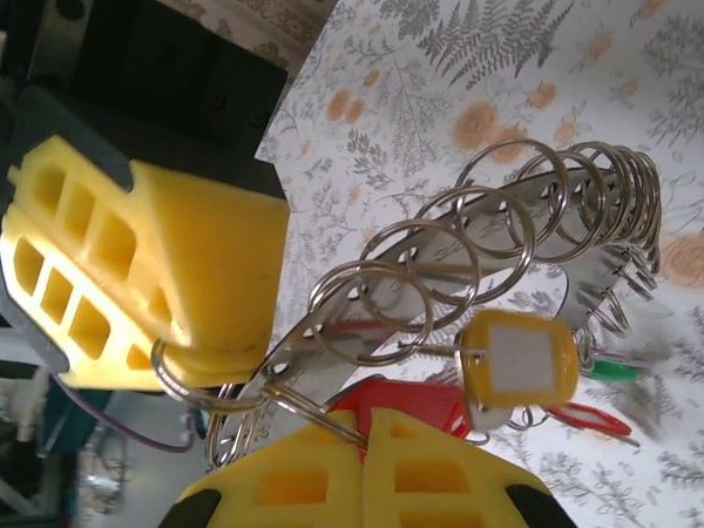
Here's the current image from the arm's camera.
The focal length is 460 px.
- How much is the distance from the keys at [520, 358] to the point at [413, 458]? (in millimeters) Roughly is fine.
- around 41 mm
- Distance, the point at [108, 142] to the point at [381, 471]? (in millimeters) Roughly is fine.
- around 74 mm
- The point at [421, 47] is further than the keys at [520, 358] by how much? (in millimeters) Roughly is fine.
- around 340 mm
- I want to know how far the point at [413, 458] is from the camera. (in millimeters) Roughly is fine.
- around 71 mm
